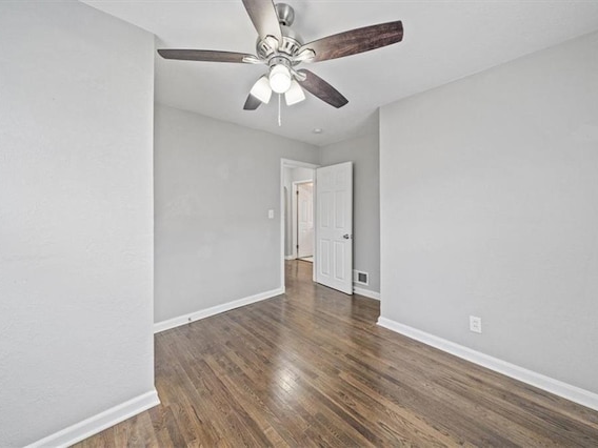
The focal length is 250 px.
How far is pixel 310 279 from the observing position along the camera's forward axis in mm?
4732

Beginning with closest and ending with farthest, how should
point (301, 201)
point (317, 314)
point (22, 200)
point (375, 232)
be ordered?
point (22, 200) → point (317, 314) → point (375, 232) → point (301, 201)

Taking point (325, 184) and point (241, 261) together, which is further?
point (325, 184)

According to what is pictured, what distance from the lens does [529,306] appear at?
1.87 m

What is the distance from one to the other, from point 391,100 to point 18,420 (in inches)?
141

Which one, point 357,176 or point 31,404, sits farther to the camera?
point 357,176

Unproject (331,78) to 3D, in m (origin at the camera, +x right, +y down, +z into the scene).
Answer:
(0.28, -1.28, 2.18)

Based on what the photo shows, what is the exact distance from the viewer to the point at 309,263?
20.6 ft

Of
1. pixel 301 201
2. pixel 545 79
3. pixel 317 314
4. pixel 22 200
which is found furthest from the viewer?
pixel 301 201

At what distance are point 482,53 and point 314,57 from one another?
4.49 feet

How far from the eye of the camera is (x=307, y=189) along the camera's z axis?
23.0 ft

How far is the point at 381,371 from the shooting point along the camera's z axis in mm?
1979

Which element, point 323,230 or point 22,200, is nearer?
point 22,200

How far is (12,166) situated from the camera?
121 cm

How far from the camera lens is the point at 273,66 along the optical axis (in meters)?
1.46

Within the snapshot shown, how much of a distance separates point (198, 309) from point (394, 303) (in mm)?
2249

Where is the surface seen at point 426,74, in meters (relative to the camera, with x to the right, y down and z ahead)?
(1.08, -1.27, 2.11)

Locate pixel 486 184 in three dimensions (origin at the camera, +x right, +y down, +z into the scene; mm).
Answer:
(1543, -324, 2051)

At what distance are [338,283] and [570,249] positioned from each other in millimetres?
2738

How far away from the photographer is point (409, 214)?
2557mm

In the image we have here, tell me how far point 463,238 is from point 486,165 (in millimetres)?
628

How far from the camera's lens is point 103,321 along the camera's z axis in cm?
146

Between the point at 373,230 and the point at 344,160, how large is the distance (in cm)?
125
